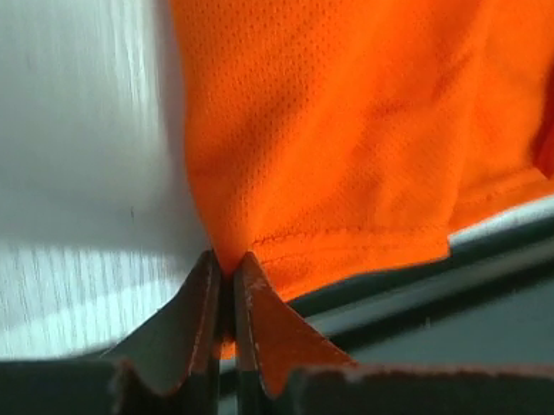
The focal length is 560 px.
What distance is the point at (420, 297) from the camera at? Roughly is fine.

21 cm.

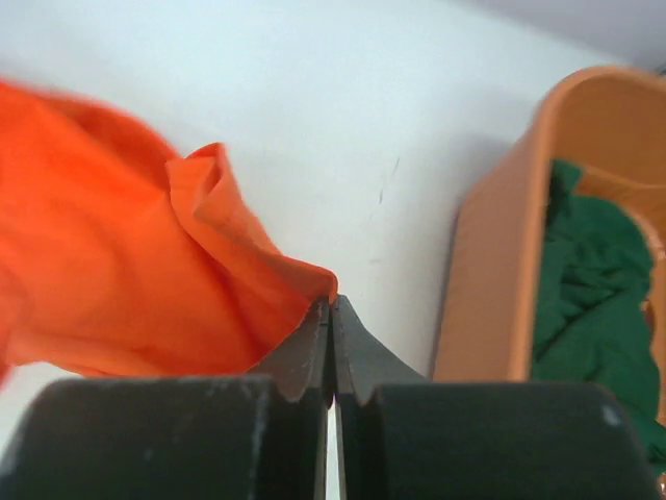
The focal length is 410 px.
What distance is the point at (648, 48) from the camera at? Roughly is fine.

51 cm.

